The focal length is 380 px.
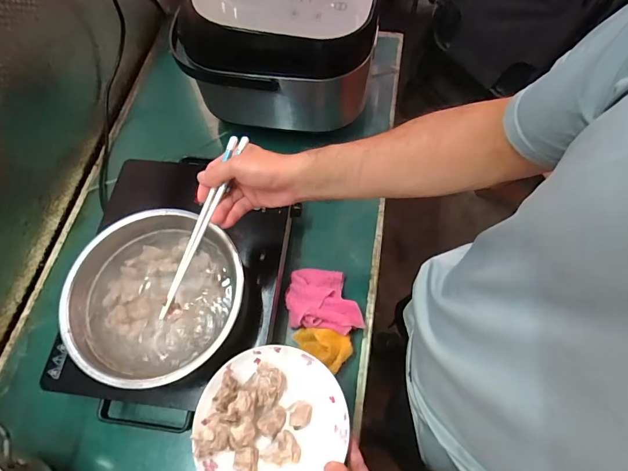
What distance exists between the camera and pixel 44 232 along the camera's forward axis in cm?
70.8

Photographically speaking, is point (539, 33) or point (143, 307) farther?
point (539, 33)

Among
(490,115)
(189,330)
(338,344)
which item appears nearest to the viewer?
(490,115)

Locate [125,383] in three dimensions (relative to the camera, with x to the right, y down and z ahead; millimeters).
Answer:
(-228, 180, 461)

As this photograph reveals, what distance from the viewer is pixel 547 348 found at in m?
0.245

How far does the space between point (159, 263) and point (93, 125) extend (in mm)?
431

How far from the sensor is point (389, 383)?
1.318 m

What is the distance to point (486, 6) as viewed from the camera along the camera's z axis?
1.483 m

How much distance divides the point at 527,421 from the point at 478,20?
168.1cm

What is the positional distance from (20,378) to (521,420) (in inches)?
28.19

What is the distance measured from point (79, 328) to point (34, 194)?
0.311 m

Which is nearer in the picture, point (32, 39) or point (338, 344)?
point (338, 344)

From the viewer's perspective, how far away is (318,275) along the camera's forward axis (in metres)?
0.639

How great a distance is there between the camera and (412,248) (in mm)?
1574

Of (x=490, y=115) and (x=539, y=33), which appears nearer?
(x=490, y=115)

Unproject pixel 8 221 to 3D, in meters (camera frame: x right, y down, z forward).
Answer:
(-0.504, -0.024, 0.630)

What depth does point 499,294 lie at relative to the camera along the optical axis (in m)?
0.298

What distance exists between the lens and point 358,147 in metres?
0.433

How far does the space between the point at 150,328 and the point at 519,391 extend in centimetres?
45.8

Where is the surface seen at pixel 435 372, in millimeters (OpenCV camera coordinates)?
(118, 133, 371)

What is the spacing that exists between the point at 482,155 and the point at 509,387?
0.239m

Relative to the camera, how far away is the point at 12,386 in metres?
0.606

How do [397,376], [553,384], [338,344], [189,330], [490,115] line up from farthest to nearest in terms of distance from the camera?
[397,376] > [338,344] > [189,330] > [490,115] > [553,384]
